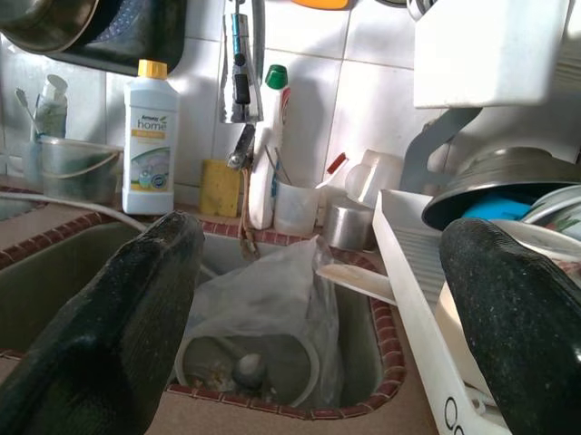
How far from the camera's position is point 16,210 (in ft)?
1.879

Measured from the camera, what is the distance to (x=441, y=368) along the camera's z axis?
19.6 cm

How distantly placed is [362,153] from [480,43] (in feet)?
1.109

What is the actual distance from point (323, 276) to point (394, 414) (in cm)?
20.0

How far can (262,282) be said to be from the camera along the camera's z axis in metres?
0.475

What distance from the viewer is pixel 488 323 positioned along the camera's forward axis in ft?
0.252

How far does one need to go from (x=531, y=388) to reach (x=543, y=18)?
0.253 meters

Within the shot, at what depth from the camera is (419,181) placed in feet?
1.758

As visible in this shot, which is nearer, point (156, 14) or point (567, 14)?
point (567, 14)

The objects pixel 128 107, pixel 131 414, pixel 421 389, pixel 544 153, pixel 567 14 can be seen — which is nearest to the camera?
pixel 131 414

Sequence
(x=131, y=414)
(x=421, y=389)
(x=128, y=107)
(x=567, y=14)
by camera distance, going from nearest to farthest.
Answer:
(x=131, y=414)
(x=567, y=14)
(x=421, y=389)
(x=128, y=107)

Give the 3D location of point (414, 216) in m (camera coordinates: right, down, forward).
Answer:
(0.179, 0.005, 0.524)

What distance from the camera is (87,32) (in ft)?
1.745

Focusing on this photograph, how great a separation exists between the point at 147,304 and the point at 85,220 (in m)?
0.529

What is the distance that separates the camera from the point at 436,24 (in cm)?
35.5

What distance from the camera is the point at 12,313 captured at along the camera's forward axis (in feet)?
1.300

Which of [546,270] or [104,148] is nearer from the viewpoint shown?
[546,270]

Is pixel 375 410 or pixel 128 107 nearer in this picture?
pixel 375 410

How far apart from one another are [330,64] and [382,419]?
49.1 centimetres

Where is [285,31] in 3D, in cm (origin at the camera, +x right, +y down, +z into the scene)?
(-0.7, -27.9, 56.0)

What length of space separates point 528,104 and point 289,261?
1.032 feet

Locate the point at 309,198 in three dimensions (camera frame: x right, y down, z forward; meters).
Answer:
(0.030, -0.021, 0.566)

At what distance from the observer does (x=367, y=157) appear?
55.6 centimetres
